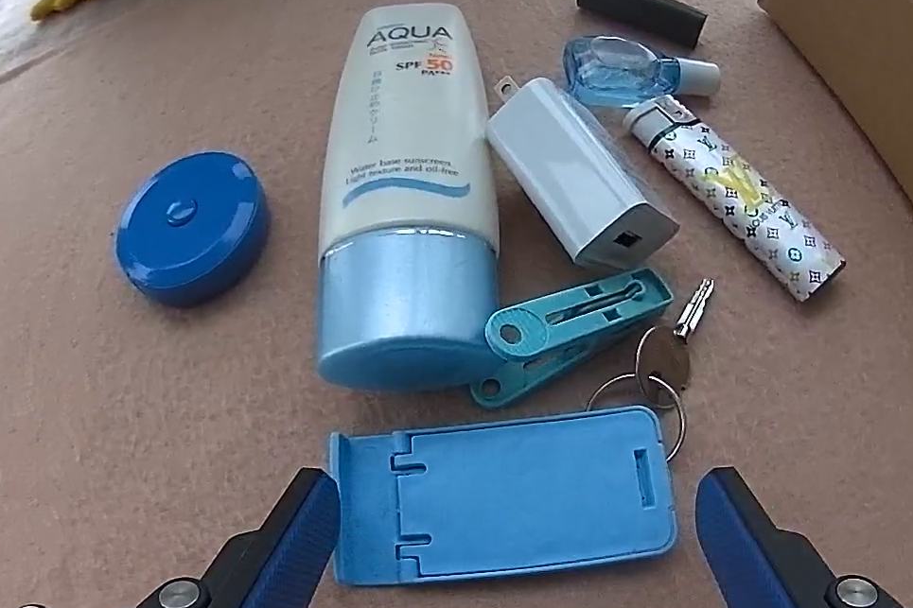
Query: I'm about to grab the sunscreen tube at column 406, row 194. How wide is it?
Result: 43 mm
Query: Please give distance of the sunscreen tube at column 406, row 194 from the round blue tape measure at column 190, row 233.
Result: 66 mm
